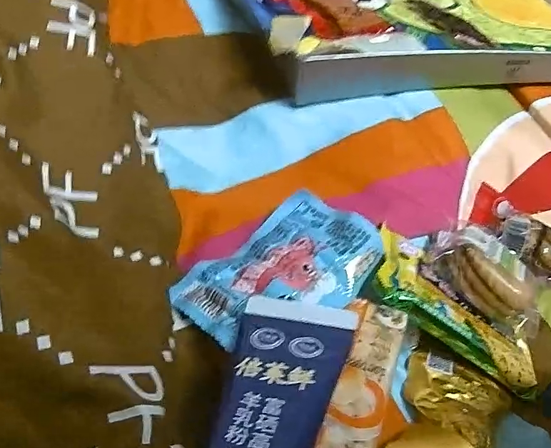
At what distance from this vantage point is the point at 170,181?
11.00 inches

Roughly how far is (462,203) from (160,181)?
0.575ft

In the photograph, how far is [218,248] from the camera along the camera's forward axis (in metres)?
0.257

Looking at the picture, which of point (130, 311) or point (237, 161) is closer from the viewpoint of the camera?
point (130, 311)

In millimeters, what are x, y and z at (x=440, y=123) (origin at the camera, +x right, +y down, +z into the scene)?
(106, -68, 334)

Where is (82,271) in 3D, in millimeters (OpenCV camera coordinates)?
(-72, 16, 192)

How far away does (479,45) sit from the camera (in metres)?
0.377

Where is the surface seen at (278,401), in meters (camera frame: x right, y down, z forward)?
(0.001, 0.059, 0.171)

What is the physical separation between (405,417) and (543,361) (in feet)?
0.307

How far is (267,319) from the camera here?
0.205 m

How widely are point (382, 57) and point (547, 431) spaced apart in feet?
0.746

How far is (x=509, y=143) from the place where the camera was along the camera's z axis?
0.337 m

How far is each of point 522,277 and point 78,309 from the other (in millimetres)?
208

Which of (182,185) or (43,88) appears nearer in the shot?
(43,88)

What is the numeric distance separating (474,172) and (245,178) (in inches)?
5.65

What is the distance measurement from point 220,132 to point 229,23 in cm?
10.4

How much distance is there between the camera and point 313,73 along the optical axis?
0.305 meters

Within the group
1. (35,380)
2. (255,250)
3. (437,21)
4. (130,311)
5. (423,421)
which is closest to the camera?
(35,380)

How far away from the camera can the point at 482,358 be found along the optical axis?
0.236 metres

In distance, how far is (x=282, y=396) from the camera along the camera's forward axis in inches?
6.81

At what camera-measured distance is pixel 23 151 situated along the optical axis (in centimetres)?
21.1

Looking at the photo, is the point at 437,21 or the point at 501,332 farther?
the point at 437,21

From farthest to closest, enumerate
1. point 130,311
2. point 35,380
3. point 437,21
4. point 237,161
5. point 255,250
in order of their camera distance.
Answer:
point 437,21, point 237,161, point 255,250, point 130,311, point 35,380
